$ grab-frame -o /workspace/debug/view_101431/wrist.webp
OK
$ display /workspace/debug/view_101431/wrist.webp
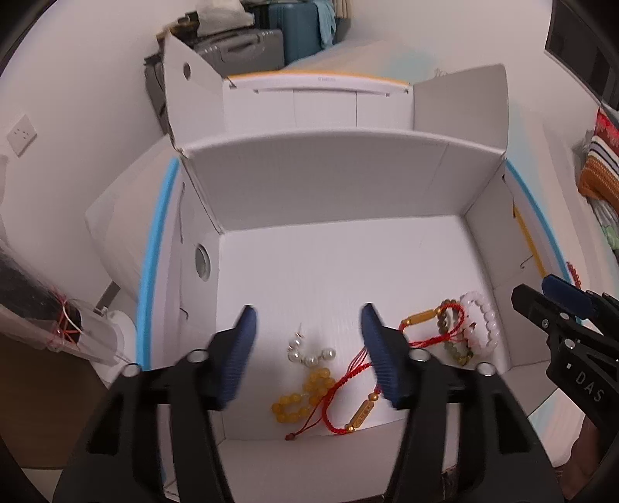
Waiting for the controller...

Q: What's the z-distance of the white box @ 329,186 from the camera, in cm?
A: 21.8
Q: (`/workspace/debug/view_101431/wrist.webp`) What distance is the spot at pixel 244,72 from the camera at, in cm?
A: 55.7
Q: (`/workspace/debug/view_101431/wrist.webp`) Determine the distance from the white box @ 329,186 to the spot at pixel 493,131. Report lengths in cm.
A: 22.1
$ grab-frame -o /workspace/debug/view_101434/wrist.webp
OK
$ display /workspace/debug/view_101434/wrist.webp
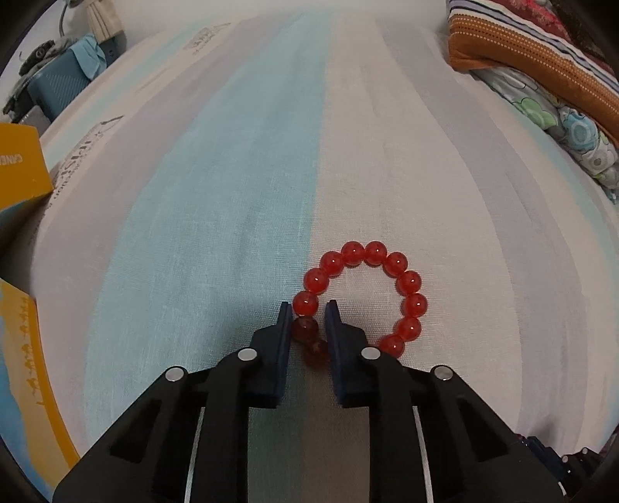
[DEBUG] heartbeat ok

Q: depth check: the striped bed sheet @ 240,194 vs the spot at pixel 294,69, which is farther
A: spot at pixel 294,69
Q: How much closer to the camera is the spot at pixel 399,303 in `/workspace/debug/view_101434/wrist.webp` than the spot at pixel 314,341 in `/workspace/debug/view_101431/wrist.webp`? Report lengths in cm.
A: 8.5
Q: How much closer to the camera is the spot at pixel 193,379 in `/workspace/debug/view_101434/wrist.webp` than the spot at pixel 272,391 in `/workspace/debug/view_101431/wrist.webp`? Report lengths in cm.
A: 11.8
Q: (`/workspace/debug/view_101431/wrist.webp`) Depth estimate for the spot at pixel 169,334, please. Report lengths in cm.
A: 11.9
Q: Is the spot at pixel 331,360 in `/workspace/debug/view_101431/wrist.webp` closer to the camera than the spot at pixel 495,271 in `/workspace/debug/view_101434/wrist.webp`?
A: nope
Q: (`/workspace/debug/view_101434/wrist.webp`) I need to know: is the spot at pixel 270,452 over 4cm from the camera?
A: yep
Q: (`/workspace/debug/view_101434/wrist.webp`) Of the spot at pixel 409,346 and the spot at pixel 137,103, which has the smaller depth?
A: spot at pixel 409,346
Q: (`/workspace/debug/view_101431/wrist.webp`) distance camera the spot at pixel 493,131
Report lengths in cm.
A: 19.2
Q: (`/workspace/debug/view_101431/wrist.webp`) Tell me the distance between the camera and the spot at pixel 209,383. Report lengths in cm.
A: 6.6
